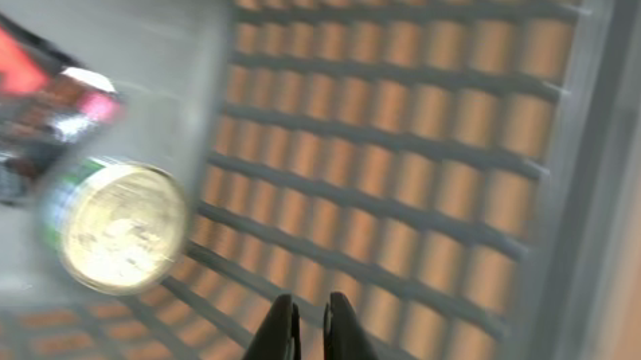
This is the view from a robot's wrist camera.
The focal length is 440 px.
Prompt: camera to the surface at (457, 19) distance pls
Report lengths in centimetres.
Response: It's 21.2 cm away.

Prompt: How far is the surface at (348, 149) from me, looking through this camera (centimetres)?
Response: Somewhere near 24.8 cm.

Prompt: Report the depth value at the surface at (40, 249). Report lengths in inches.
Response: It's 9.4 in away.

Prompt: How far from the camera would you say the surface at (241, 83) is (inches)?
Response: Depth: 11.4 in.

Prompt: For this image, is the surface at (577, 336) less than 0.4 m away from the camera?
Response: yes

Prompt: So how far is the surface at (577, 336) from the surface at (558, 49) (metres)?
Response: 0.123 m

